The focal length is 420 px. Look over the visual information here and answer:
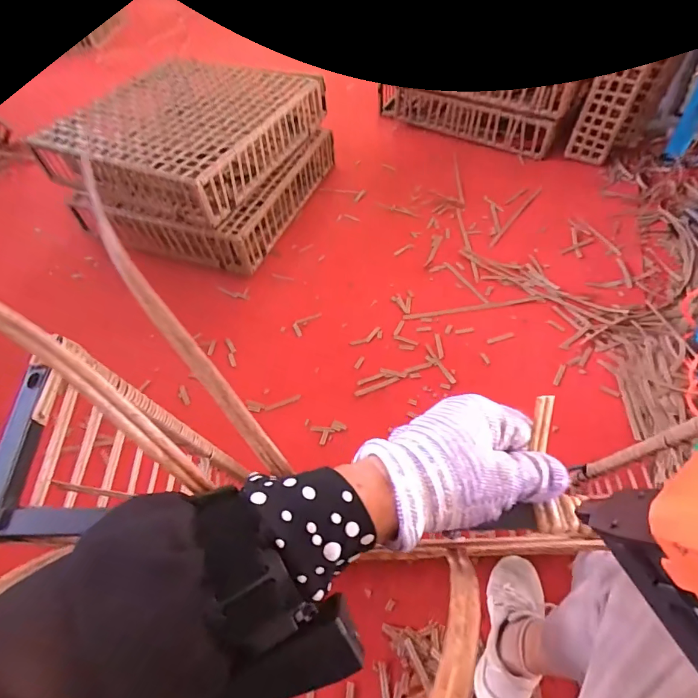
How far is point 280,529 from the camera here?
17.2 centimetres

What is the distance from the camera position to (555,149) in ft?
4.971

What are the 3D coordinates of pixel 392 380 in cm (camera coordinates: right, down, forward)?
(10.5, 7.6, 101.0)

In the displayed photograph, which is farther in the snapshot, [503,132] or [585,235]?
[503,132]

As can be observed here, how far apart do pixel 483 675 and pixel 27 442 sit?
678 millimetres

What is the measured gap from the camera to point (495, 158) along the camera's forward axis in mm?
1561

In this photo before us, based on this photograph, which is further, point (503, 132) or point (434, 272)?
point (503, 132)

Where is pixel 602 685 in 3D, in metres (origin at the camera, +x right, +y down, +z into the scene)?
(0.227, 0.301, 0.375)

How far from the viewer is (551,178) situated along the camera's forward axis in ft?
4.802

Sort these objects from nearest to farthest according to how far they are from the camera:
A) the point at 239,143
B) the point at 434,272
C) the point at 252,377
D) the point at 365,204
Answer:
the point at 252,377, the point at 239,143, the point at 434,272, the point at 365,204

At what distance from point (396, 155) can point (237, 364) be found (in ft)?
3.674

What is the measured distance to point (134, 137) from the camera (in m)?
1.145

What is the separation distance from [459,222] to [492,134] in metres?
0.488

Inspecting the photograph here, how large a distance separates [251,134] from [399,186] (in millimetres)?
570

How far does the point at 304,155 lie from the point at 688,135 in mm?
1289

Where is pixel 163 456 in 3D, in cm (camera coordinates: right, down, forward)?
(-8.6, 5.0, 19.4)

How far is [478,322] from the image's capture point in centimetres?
108.9

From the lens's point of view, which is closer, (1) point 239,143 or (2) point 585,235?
(1) point 239,143

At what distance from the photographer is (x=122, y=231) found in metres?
1.191

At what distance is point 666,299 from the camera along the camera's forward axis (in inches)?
43.66

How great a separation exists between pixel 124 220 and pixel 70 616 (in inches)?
50.93

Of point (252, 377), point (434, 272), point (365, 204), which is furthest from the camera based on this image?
point (365, 204)

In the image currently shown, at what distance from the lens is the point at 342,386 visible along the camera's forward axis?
100.9 centimetres
